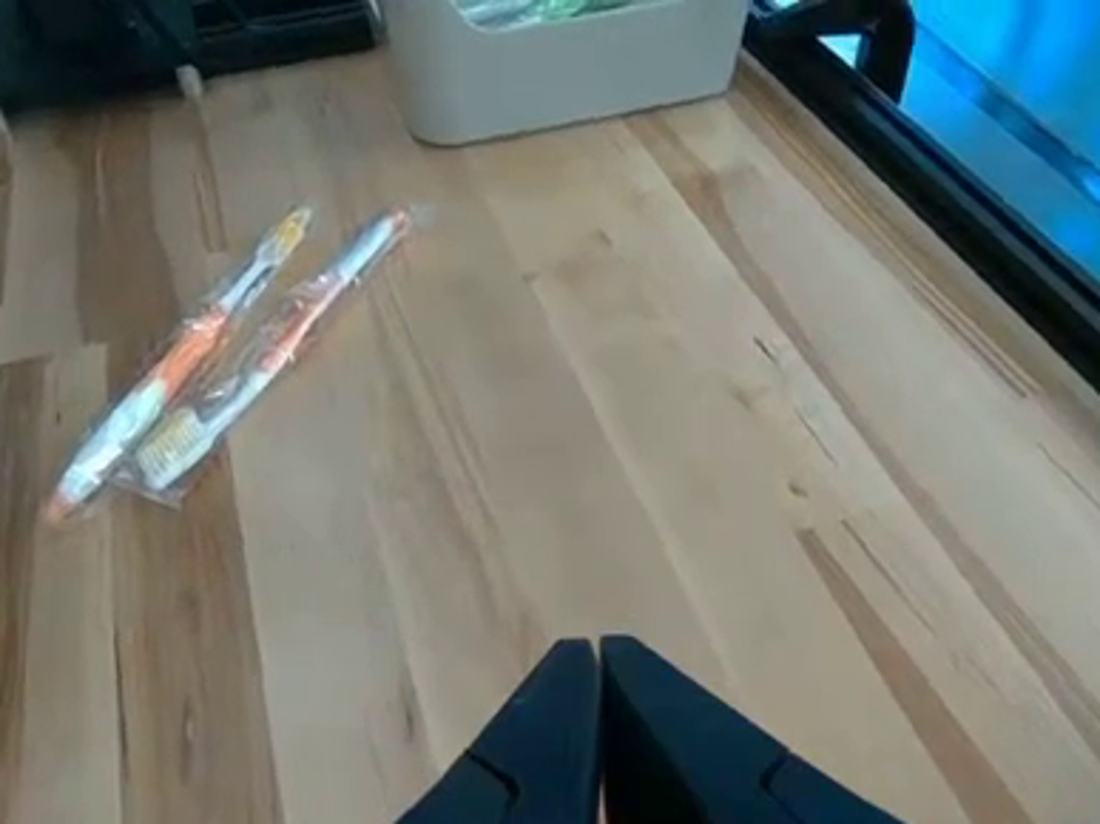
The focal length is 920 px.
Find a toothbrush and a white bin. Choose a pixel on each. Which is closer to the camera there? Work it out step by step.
Toothbrush: pixel (135, 413), depth ≈ 34.5 cm
White bin: pixel (493, 83), depth ≈ 44.6 cm
Compare the depths: 34.5 < 44.6
Answer: toothbrush
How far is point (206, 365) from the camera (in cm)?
37.2
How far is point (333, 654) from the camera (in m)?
0.286
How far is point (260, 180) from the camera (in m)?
0.458
